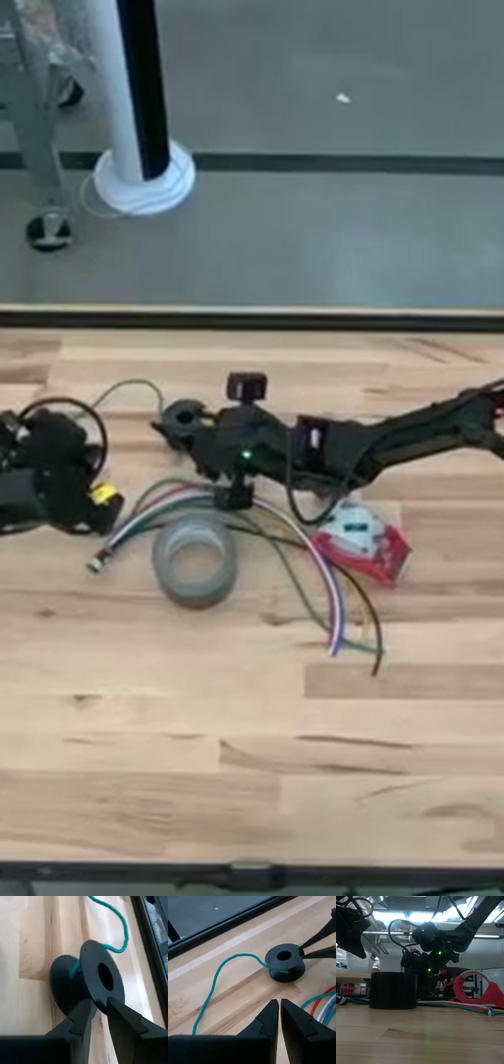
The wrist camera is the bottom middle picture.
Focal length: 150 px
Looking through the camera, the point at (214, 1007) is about 10 inches away.
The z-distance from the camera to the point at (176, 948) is 13 inches.
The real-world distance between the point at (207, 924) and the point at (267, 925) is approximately 59 inches.
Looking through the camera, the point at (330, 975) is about 11 inches away.
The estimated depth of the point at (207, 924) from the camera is 67 inches.
